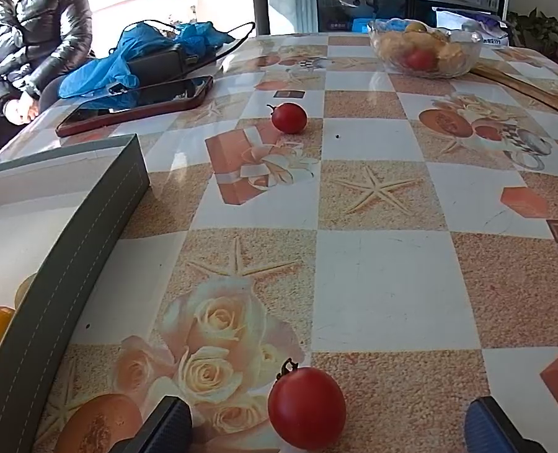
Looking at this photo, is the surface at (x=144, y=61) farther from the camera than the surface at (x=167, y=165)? yes
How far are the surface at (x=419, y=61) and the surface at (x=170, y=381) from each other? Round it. 0.35 m
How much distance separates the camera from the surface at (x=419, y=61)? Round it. 0.34 m
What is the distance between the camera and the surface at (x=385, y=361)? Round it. 0.12 m
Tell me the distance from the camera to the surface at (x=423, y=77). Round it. 0.35 m
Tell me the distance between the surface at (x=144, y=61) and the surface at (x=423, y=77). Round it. 0.30 m
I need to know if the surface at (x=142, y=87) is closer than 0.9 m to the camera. yes
